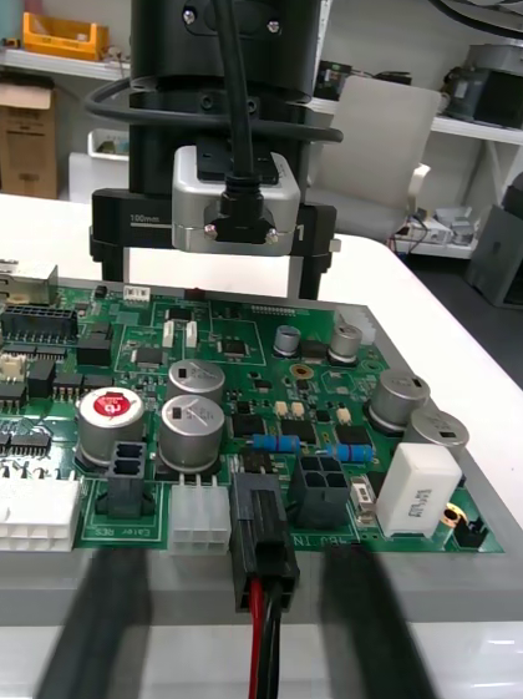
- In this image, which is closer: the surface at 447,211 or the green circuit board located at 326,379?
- The green circuit board located at 326,379, by the look of it.
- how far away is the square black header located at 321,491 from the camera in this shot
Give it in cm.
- Close to 12.1 centimetres.
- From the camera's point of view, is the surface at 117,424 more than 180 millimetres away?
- no
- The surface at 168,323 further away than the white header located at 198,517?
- yes
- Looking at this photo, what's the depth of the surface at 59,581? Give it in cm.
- 10.4 centimetres, roughly.
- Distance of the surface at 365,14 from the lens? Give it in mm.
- I'd say 2852 millimetres.
